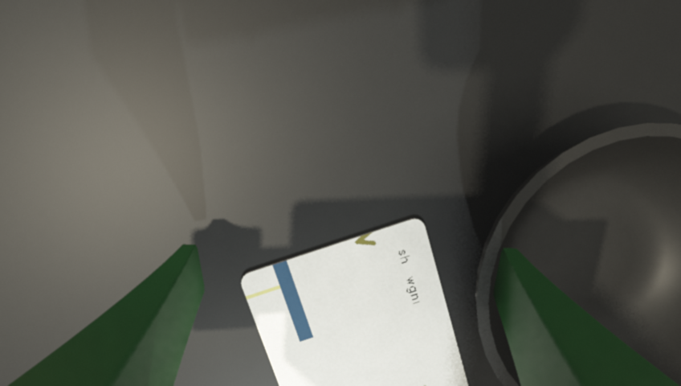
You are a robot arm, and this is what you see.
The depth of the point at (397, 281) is 0.14 m.
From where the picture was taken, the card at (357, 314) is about 0.14 m away.
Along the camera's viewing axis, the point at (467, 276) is 0.15 m out.
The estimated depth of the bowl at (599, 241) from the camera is 0.14 m.
